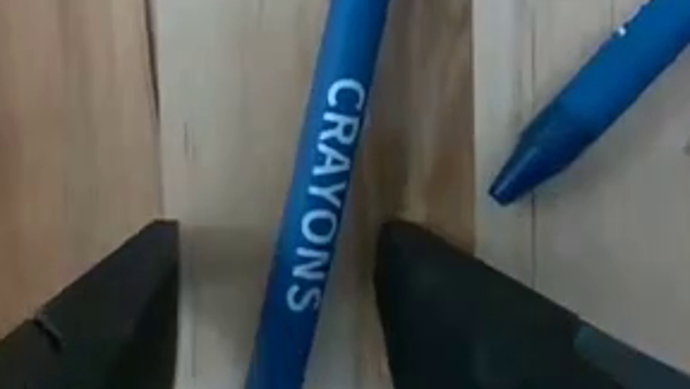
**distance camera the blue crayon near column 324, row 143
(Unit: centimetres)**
10 cm

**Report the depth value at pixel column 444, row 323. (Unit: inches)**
3 in

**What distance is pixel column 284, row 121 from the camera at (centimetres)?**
11 cm

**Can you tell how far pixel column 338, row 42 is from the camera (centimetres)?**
10 cm

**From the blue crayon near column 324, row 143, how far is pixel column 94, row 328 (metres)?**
0.04 m

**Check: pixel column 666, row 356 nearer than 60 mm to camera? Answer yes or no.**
No

